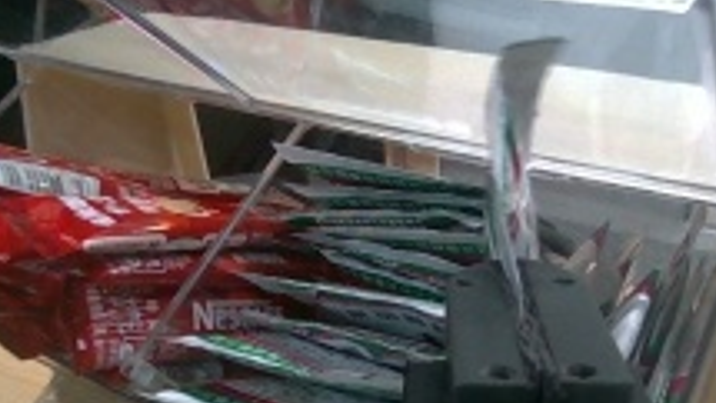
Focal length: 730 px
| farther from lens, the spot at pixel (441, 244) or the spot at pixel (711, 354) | the spot at pixel (441, 244) |
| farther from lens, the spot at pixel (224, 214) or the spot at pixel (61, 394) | the spot at pixel (61, 394) |
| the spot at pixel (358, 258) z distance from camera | 21.0cm |
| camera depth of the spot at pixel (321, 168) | 21.6cm |
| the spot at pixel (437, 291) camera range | 19.7cm |
